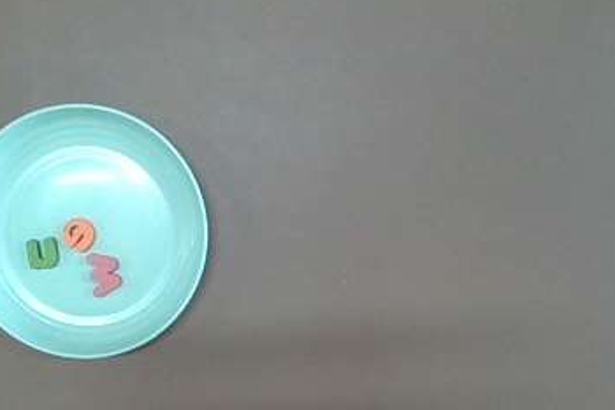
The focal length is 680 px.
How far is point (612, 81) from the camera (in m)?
0.54
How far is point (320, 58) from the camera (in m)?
0.54
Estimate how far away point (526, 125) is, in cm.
54.2
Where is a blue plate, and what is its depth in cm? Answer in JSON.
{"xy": [76, 175], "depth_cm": 54.6}
